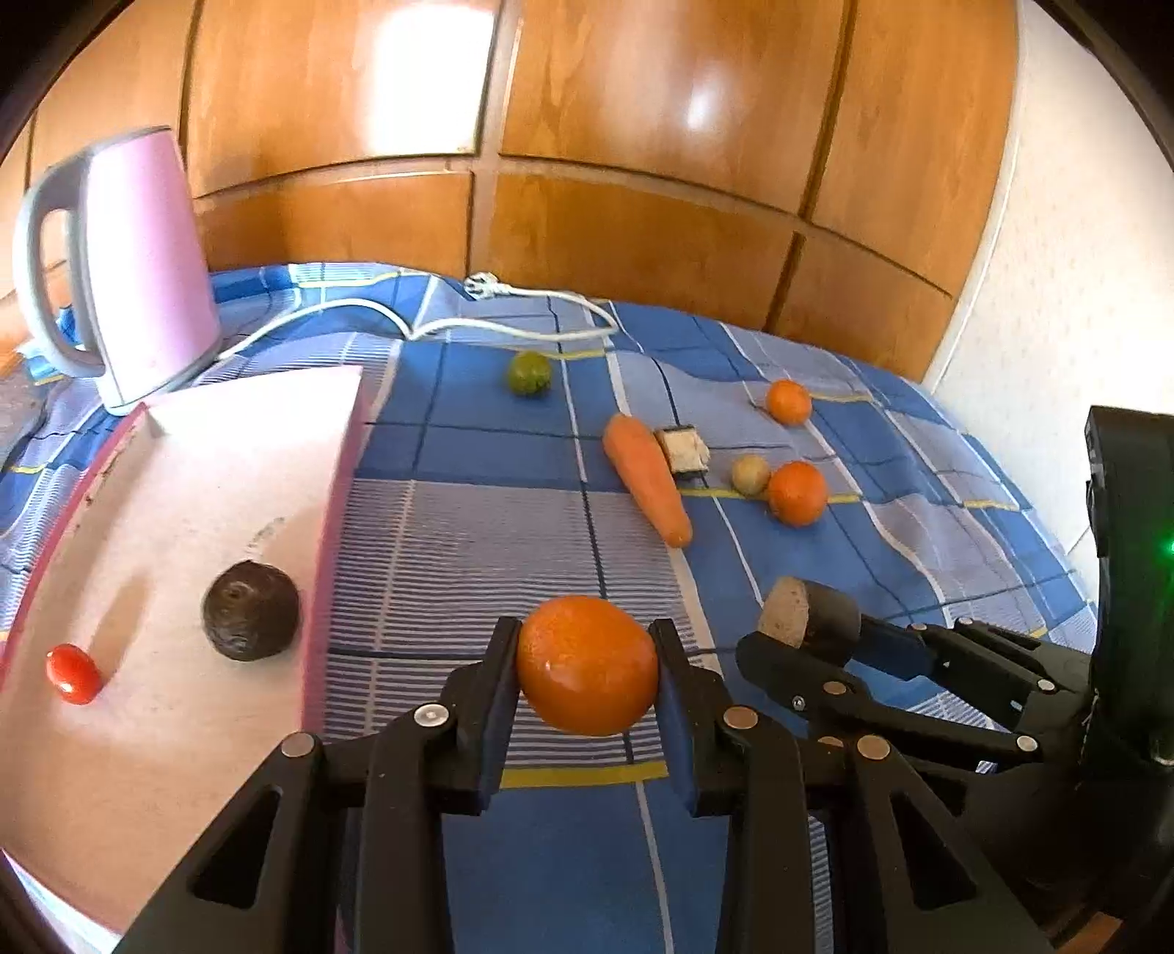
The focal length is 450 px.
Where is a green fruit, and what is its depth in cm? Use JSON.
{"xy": [527, 373], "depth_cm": 29.6}
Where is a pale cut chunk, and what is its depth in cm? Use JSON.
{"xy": [682, 450], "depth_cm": 25.4}
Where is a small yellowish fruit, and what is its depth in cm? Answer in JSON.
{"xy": [749, 473], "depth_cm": 26.1}
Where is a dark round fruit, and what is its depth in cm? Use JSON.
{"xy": [252, 611], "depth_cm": 12.7}
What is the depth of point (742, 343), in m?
0.46
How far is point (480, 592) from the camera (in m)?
0.18
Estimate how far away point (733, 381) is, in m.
0.38
